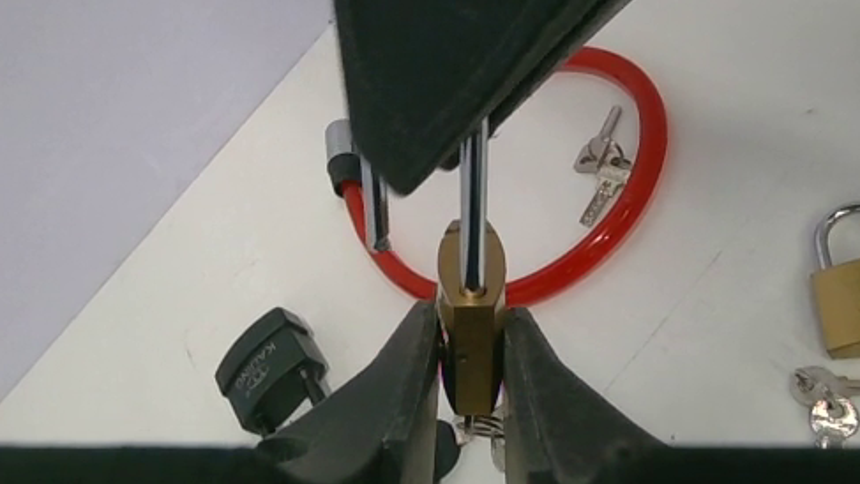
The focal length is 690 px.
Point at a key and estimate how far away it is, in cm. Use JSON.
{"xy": [615, 170], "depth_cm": 33.2}
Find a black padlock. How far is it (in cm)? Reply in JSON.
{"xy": [274, 368], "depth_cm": 36.6}
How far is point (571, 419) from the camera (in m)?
0.09
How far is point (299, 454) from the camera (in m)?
0.07
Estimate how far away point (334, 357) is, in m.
0.38
